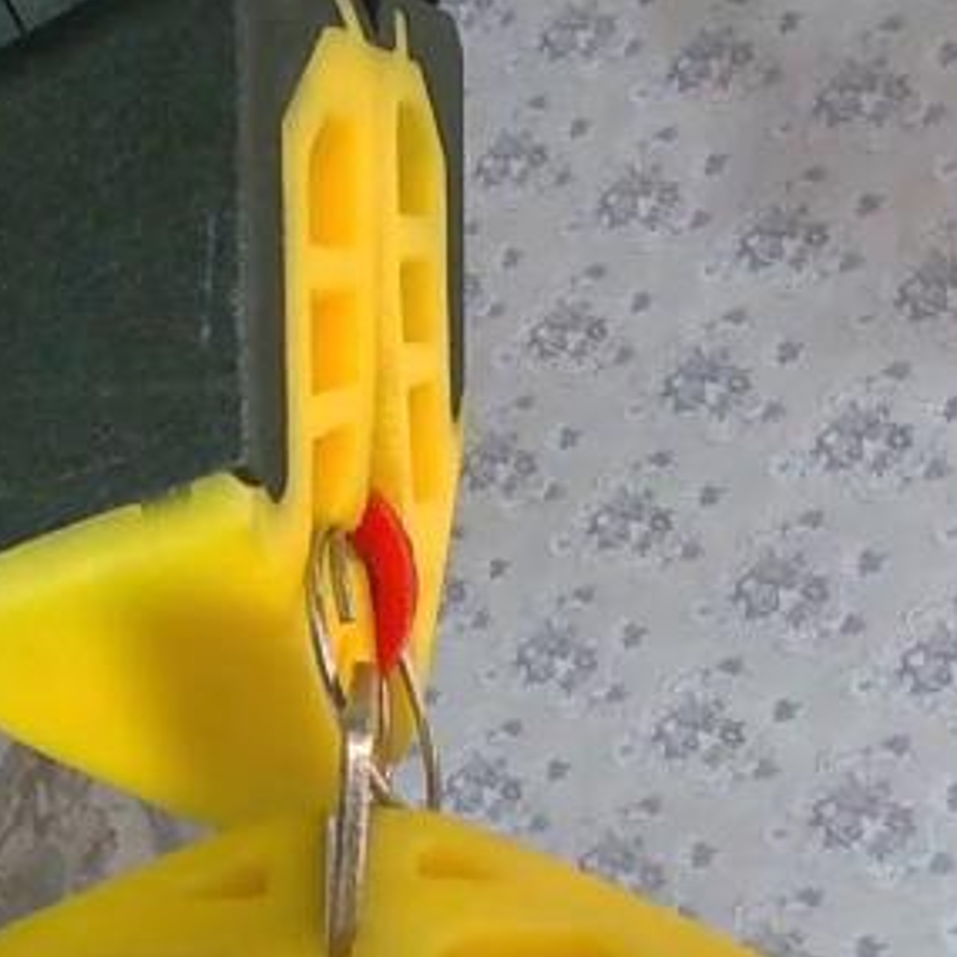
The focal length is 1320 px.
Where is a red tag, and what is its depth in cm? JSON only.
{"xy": [381, 538], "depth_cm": 10.7}
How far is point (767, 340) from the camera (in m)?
0.707
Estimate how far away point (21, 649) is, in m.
0.095
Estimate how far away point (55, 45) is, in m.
0.088
